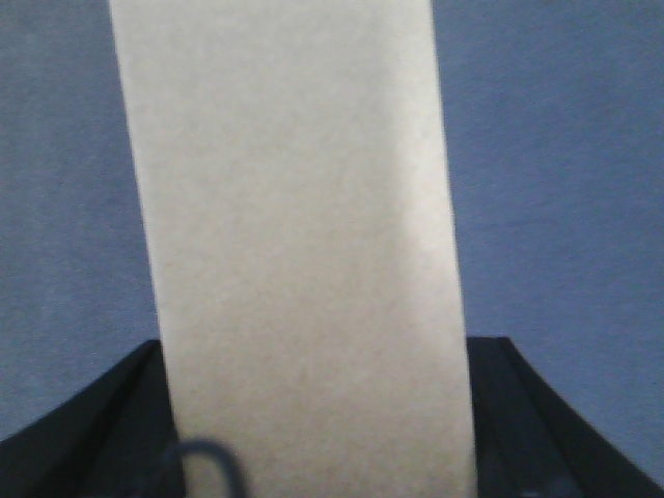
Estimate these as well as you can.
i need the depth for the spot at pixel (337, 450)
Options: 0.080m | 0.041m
0.080m
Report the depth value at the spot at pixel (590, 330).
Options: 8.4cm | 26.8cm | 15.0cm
26.8cm
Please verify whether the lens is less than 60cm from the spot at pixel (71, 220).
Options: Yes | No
Yes
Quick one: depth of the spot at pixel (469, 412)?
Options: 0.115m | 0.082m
0.082m
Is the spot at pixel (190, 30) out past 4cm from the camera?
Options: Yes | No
Yes
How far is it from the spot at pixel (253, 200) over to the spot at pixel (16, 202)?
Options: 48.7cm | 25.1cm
25.1cm
